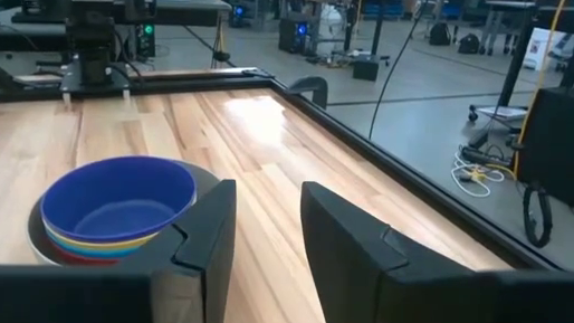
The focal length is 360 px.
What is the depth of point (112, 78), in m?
0.717
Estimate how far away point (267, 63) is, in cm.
394.1
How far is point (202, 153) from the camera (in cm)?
51.2
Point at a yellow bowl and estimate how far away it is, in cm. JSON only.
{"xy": [112, 247], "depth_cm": 24.1}
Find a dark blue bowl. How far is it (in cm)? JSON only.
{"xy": [118, 198], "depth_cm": 33.9}
